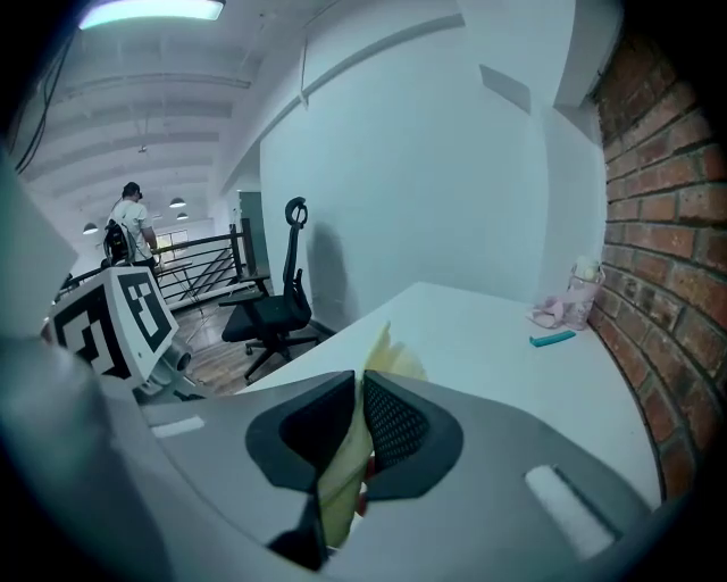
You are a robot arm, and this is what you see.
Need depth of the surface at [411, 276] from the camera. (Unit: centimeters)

~84.9 cm

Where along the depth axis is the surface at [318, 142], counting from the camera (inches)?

~39.5 in

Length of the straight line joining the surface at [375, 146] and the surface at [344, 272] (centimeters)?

~80.0 cm

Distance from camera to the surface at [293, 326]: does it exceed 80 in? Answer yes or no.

No

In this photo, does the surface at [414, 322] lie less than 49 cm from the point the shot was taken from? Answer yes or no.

Yes

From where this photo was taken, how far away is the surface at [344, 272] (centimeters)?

~118.1 cm

